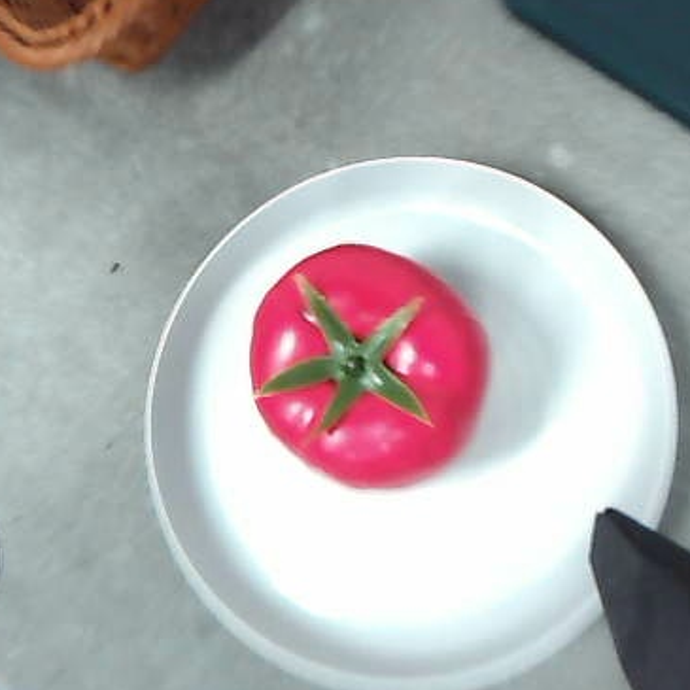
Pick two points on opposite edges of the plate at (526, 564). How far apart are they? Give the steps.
Real size: about 18.8 cm
Edge pixels: (261, 654), (554, 197)
Apparent size = sqrt((554 - 261)^2 + (654 - 197)^2) = 543 px
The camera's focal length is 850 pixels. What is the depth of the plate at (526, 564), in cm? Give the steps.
Distance = focal length * real size / apparent size = 850 * 18.8 / 543 = 29.4 cm
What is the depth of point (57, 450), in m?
0.355
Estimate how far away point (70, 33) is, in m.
0.331
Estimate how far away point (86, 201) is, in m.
0.383
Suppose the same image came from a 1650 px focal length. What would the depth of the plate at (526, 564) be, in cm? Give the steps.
Distance = focal length * real size / apparent size = 1650 * 18.8 / 543 = 57.1 cm
